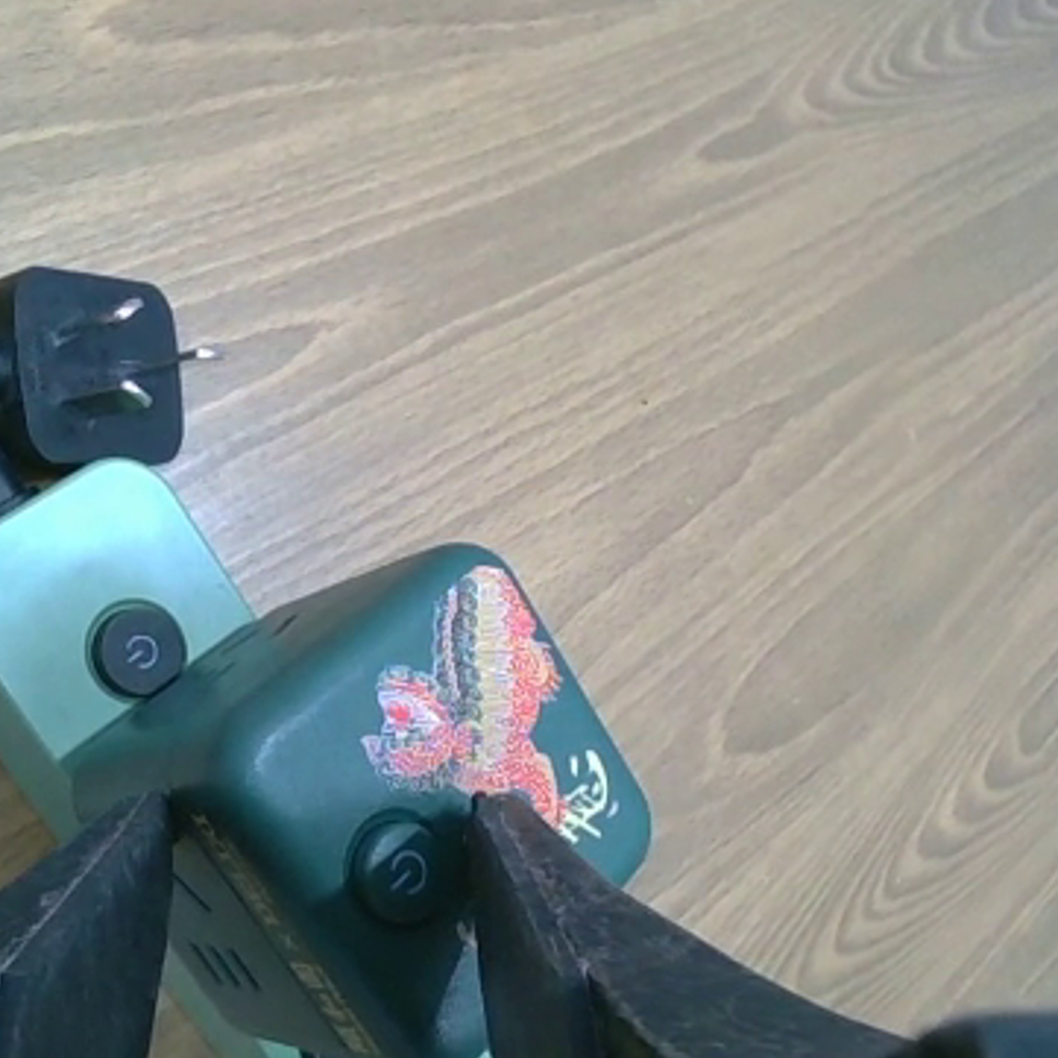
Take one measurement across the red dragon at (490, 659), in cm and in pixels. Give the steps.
Physical span: about 3.0 cm
Edges: (460, 790), (510, 579)
Span in pixels = sqrt((510 - 460)^2 + (790 - 579)^2) = 217 px
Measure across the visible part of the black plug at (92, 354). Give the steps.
Physical span: about 3.2 cm
Edges: (89, 274), (98, 458)
Span in pixels = sqrt((98 - 89)^2 + (458 - 274)^2) = 184 px
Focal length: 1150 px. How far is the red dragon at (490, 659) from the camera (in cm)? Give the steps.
Distance from the camera = focal length * physical span / span in pixels = 1150 * 3.0 / 217 = 15.9 cm
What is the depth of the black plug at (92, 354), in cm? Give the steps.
Distance from the camera = focal length * physical span / span in pixels = 1150 * 3.2 / 184 = 20.0 cm
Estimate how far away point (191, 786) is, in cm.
14.1
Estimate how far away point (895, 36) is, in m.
0.378
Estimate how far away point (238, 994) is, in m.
0.174
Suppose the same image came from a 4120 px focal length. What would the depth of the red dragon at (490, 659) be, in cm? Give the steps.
Distance from the camera = focal length * physical span / span in pixels = 4120 * 3.0 / 217 = 57.0 cm
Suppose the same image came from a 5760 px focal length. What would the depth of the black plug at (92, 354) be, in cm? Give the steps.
Distance from the camera = focal length * physical span / span in pixels = 5760 * 3.2 / 184 = 100.2 cm
